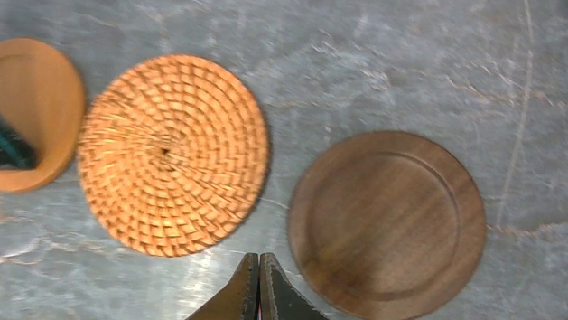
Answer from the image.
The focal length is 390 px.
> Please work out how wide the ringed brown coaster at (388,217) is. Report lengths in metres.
0.088
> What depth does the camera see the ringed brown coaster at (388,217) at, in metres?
0.182
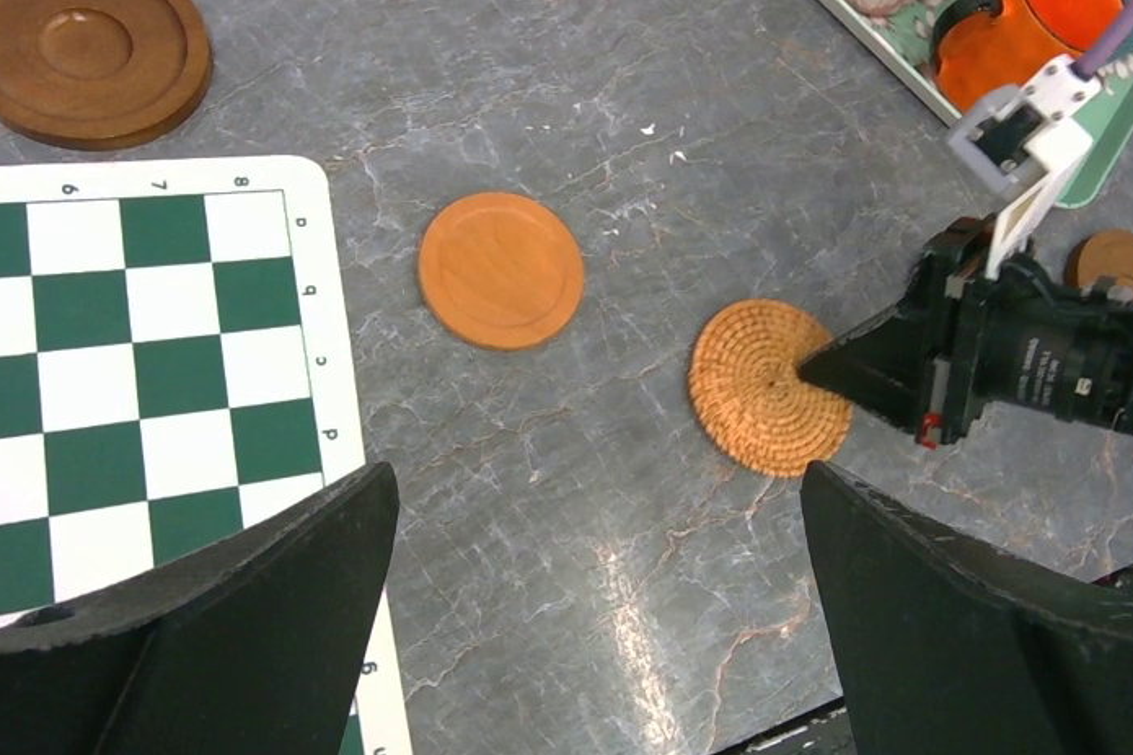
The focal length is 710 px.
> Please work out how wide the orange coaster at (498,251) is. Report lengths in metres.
0.088
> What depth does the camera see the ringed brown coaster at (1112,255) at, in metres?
0.522
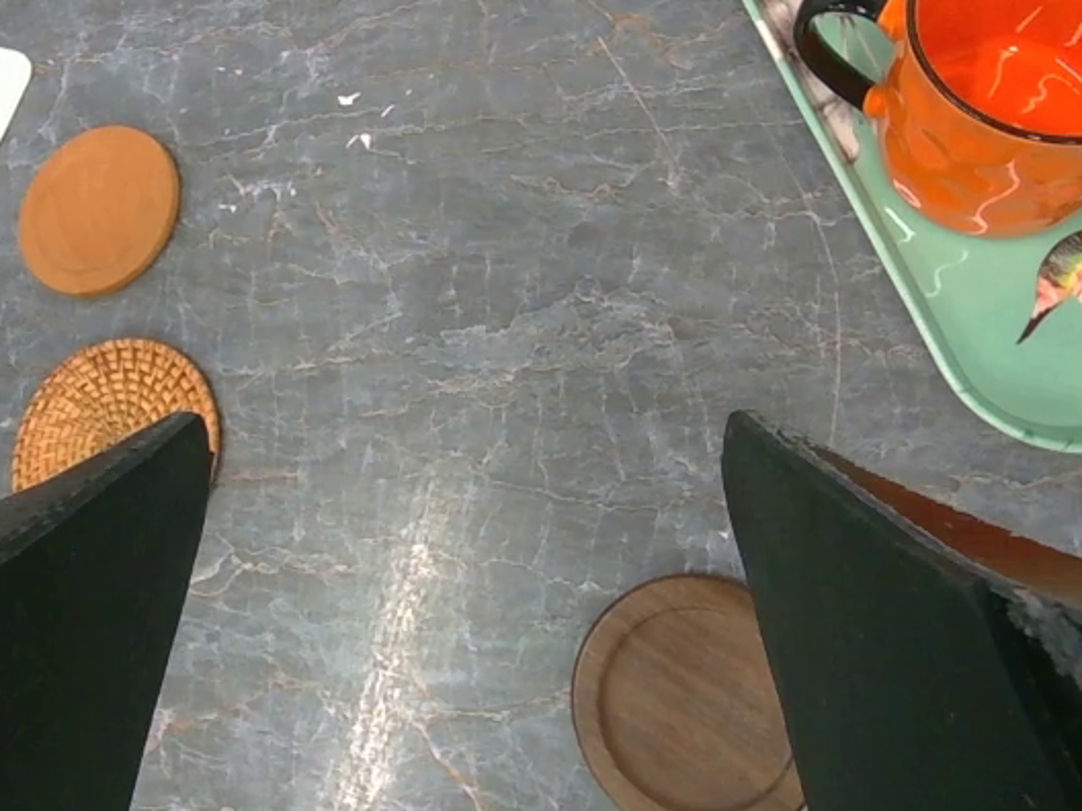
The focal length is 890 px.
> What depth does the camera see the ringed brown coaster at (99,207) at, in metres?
0.438
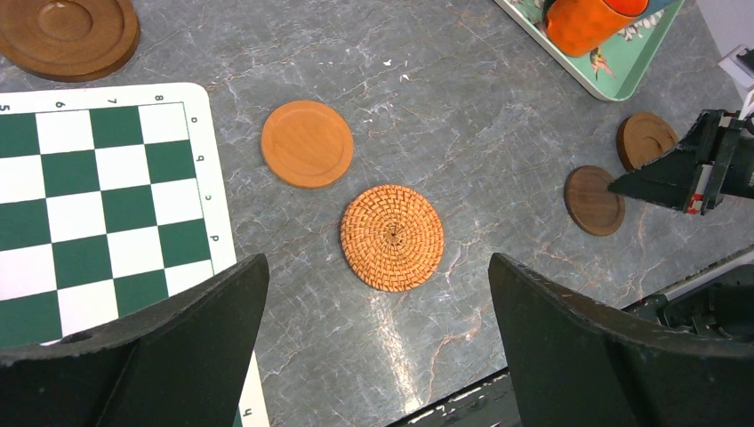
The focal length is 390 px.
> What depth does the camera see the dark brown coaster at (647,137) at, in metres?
0.525
